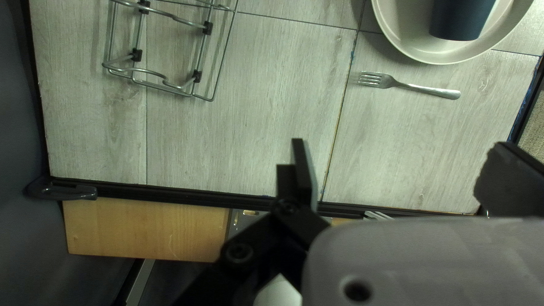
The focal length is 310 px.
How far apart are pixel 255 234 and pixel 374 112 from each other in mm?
450

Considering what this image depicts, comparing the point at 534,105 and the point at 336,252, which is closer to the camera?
the point at 336,252

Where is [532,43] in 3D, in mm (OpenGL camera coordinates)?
(412, 172, -478)

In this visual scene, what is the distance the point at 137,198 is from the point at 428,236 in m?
0.528

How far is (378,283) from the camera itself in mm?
66

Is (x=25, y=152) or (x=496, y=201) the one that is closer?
(x=496, y=201)

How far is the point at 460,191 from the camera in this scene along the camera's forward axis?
0.568 m

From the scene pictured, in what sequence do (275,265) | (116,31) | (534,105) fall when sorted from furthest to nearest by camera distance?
1. (534,105)
2. (116,31)
3. (275,265)

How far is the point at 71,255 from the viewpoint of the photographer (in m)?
0.569

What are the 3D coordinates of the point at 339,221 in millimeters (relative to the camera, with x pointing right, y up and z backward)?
(127, -127, -565)

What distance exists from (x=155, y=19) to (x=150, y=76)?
82 mm

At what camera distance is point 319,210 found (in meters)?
0.555

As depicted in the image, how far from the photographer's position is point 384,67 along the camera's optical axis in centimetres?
47.9

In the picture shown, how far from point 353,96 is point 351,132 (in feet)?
0.198

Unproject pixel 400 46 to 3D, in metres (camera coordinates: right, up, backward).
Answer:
(0.194, 0.158, -0.453)

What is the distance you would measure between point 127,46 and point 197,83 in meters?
0.111

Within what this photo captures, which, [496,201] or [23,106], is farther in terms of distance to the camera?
[23,106]

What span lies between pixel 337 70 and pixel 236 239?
0.426 meters

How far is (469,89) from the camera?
50.0cm

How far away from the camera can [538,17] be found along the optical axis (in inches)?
18.32

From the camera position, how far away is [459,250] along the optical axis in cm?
7.2

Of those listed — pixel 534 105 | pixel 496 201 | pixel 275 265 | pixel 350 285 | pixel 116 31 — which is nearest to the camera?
pixel 350 285

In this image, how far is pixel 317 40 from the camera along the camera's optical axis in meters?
0.459
